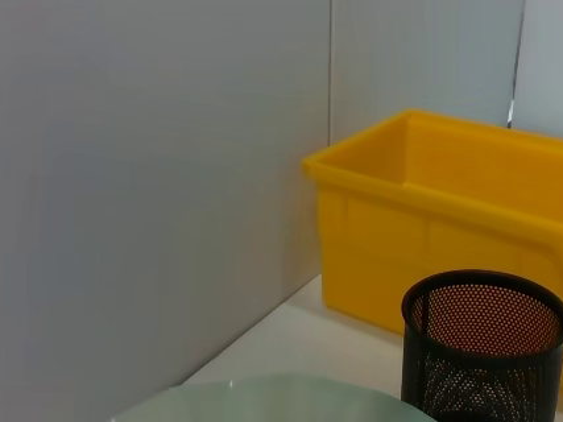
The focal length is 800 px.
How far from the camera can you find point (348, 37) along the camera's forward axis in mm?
592

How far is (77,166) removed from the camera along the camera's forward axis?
0.406 meters

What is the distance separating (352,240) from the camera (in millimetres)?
545

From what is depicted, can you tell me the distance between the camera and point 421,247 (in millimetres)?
510

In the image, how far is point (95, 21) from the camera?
1.293ft

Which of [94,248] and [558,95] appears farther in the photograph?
[558,95]

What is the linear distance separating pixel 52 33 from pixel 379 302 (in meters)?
0.289

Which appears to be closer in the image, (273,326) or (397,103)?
(273,326)

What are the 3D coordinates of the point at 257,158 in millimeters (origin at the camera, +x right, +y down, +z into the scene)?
(-16, -34, 533)

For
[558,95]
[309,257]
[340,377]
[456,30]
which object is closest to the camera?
[340,377]

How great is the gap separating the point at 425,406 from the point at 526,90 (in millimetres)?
605

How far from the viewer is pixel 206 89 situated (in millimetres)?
473

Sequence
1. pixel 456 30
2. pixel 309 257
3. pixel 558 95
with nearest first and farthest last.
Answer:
pixel 309 257 → pixel 456 30 → pixel 558 95

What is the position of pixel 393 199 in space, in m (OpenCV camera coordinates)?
(0.071, -0.007, 0.503)

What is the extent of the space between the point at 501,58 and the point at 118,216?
56.5 cm

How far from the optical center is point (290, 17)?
1.728ft

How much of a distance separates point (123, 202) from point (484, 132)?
288 mm

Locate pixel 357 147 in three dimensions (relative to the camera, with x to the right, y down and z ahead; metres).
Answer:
(0.055, -0.046, 0.578)

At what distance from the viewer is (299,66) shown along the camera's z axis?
0.549m

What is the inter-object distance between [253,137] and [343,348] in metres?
0.157

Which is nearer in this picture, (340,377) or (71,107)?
(71,107)

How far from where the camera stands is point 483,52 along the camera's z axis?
0.818 meters

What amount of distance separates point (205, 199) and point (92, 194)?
0.302 feet
